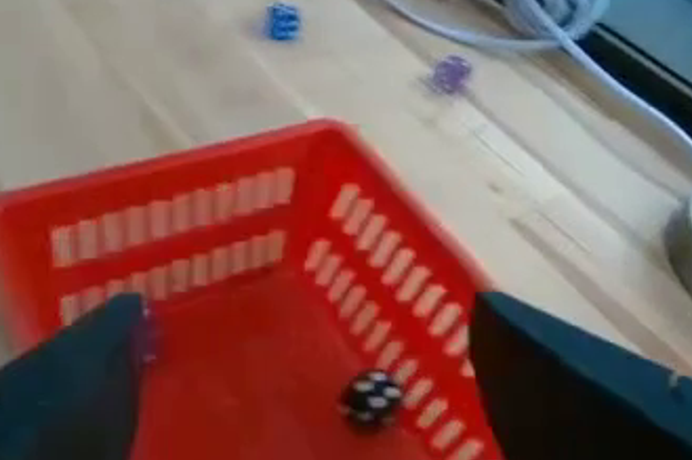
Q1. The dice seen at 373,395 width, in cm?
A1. Somewhere near 1.6 cm.

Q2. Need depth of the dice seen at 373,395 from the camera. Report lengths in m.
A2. Close to 0.195 m.

